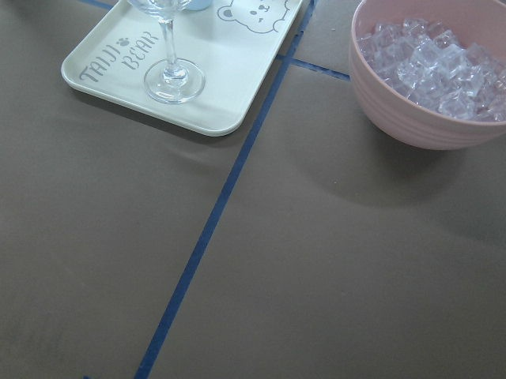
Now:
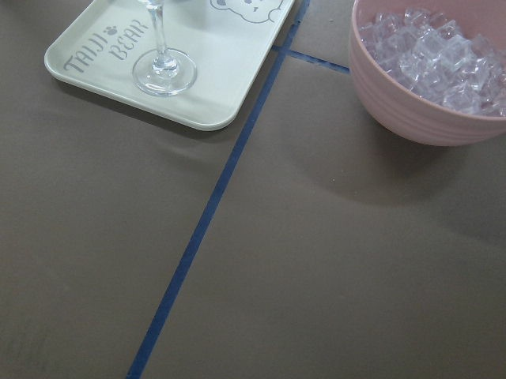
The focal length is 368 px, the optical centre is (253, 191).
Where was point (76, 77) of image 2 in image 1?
[91, 86]
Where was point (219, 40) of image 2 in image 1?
[226, 50]
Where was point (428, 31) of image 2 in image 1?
[425, 40]
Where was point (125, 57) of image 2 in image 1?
[136, 67]
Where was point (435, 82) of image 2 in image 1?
[431, 89]
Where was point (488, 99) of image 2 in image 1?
[483, 105]
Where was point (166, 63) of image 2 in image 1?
[176, 72]
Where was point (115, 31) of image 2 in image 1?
[127, 43]
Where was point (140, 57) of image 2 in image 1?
[151, 67]
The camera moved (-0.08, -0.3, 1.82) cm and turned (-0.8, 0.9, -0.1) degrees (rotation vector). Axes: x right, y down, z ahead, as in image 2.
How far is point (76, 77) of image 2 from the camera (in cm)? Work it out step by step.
Same point in image 1: (91, 86)
Lens distortion: small
Without the rotation = (91, 86) rotated by (0.8, -0.9, 0.1) degrees = (84, 79)
Parallax in x = 84 - 76 = 8 px, too small to triangulate
Estimated depth ≈ 39.7 cm
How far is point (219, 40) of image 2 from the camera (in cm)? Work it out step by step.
Same point in image 1: (226, 50)
Lens distortion: small
Without the rotation = (226, 50) rotated by (0.8, -0.9, 0.1) degrees = (220, 44)
Parallax in y = 44 - 40 = 4 px, too small to triangulate
Estimated depth ≈ 44.3 cm
